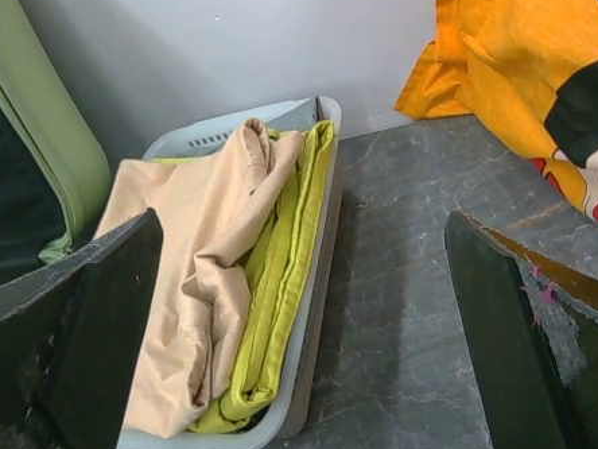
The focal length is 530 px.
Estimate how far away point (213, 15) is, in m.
0.591
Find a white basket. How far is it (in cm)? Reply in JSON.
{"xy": [283, 418], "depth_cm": 35.3}
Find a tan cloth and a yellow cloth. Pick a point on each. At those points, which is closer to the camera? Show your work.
Tan cloth: pixel (212, 202), depth ≈ 47.5 cm
Yellow cloth: pixel (278, 266), depth ≈ 41.5 cm
Comparison: 41.5 < 47.5
Answer: yellow cloth
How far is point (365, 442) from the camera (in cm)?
41.7
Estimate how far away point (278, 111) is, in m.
0.580
